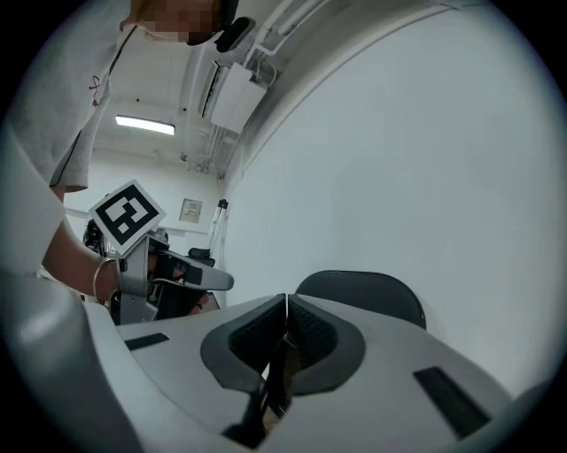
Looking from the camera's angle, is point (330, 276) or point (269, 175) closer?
point (330, 276)

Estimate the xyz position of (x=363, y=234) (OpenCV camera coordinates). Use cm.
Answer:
(23.7, 2.5, 37.2)

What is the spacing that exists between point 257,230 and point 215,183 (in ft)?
9.378

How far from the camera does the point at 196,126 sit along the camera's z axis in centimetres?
181.7

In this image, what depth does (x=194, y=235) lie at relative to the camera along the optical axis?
2.719m

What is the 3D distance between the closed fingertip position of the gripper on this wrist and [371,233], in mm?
358

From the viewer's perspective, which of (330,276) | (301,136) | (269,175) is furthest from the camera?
(269,175)

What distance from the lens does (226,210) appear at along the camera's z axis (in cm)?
232.1

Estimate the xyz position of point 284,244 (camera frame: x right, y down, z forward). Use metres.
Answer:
(-0.003, 0.096, 0.703)

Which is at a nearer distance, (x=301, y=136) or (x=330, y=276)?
(x=330, y=276)

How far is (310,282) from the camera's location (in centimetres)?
47.6

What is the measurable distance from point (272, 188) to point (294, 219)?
0.390 metres

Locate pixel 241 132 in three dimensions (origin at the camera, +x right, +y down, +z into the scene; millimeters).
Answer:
(-669, -1440, 1743)

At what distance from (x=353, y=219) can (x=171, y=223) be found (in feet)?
11.315

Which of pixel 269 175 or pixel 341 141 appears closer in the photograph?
pixel 341 141

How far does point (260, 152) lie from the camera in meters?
1.327

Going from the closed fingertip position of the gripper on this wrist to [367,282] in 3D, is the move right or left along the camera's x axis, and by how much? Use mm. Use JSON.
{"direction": "right", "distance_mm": 232}

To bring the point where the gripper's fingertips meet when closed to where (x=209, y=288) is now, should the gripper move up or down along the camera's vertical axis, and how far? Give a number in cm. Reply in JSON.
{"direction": "down", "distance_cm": 2.4}

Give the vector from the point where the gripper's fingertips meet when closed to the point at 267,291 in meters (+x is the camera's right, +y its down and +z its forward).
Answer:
(-0.099, 0.344, 0.661)

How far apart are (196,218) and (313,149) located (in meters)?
3.092

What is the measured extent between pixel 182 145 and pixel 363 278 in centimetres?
365.2

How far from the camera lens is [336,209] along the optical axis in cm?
47.3

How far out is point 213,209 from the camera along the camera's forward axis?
2999mm

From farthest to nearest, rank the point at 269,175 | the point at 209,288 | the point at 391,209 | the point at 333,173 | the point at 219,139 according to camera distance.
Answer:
the point at 219,139
the point at 269,175
the point at 333,173
the point at 391,209
the point at 209,288

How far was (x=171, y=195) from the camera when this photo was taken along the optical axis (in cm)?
252.0

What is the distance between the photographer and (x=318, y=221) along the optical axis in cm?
53.5

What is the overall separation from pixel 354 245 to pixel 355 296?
0.155 m
